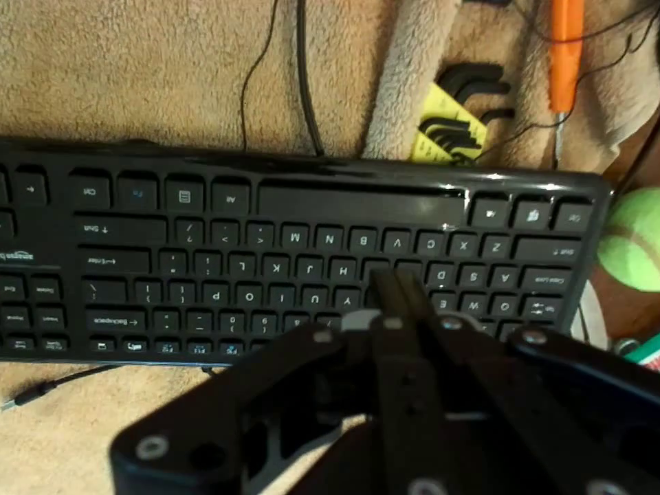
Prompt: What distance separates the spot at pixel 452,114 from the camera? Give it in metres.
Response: About 0.277 m.

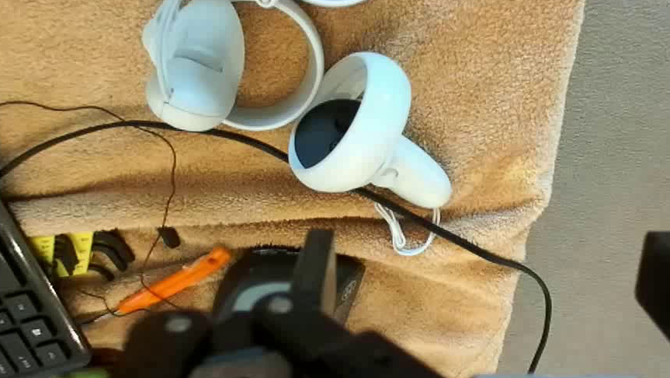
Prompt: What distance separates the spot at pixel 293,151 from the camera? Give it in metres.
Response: About 0.384 m.

